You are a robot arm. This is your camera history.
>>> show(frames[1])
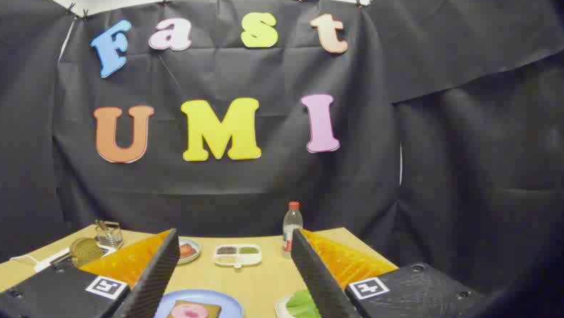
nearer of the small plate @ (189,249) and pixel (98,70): The small plate @ (189,249).
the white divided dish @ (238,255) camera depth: 72.3 centimetres.
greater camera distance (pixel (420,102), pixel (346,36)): Pixel (346,36).
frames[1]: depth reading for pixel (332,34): 106.3 centimetres.
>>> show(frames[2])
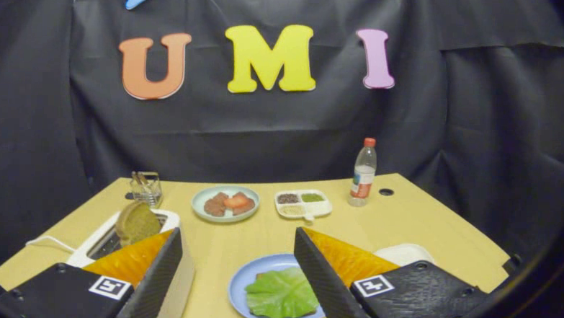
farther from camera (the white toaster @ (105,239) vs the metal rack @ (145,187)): The metal rack.
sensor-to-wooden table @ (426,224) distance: 54.6 centimetres.
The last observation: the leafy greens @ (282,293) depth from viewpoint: 33.0 centimetres.
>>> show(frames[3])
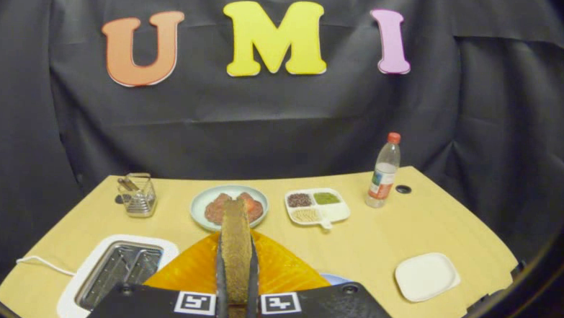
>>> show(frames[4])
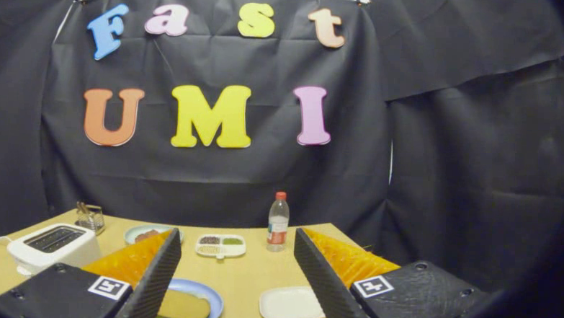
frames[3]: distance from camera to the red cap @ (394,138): 52.8 centimetres.
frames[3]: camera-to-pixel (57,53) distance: 44.3 centimetres.
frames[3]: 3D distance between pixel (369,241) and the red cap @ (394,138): 28.7 centimetres.
